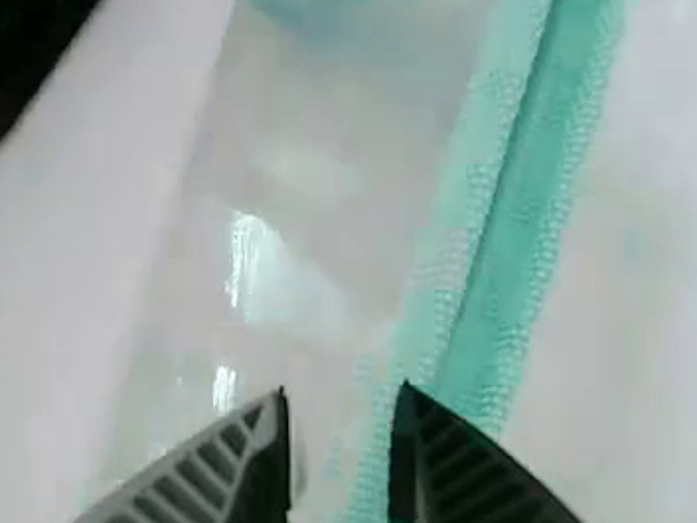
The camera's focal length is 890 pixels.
Which of the spot at column 176, row 486 and the spot at column 127, row 328 is at the greater distance from the camera?
the spot at column 127, row 328
What's the depth to the spot at column 508, row 4?
around 15.3 centimetres
Which sits further from the lens, the spot at column 569, row 14 or the spot at column 640, row 220?
the spot at column 640, row 220
Along the viewing direction, how far away is the spot at column 247, row 172?
around 29.1 centimetres
Depth estimate for the spot at column 694, row 289, please.
around 19.2 centimetres
Measure how far the spot at column 569, row 14 and the spot at column 247, row 172 are from each other.
around 15.4 centimetres
What's the straight distance from the spot at column 176, row 486 over to the spot at column 127, row 328?
around 21.0 centimetres
